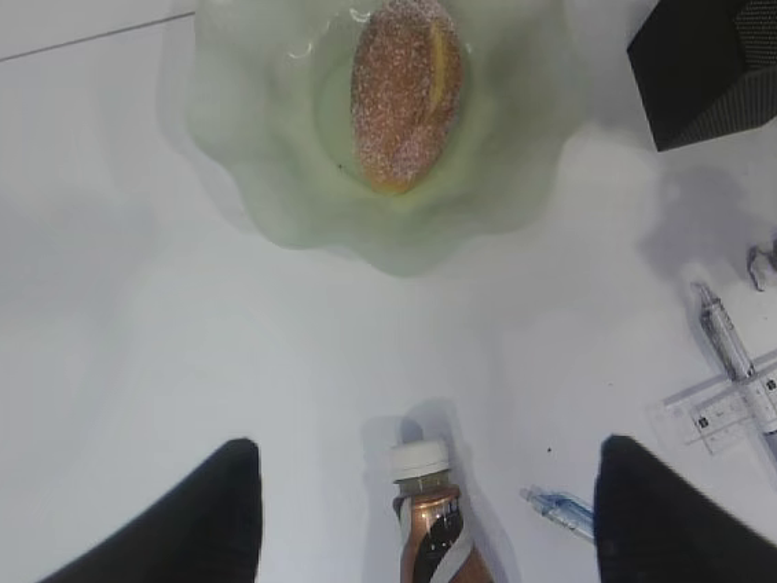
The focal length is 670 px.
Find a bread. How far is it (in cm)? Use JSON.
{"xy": [407, 74], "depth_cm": 36.0}
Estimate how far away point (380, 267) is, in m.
0.368
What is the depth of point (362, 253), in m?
0.370
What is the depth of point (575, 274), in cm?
41.8
